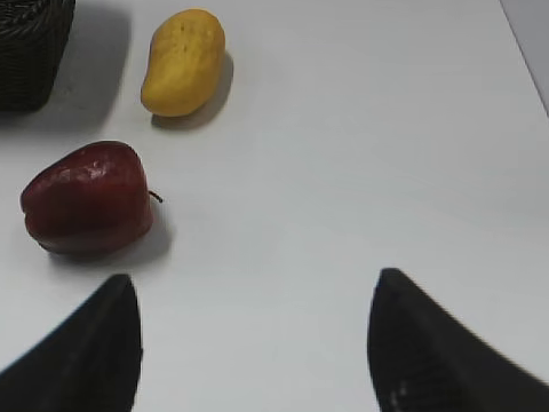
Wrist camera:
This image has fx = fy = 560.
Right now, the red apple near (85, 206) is 9.5 inches from the gripper tips.
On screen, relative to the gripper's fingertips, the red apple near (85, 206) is higher.
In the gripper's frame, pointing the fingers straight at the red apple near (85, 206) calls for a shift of 4.0 inches to the left and 2.7 inches down.
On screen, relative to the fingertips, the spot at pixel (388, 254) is higher.
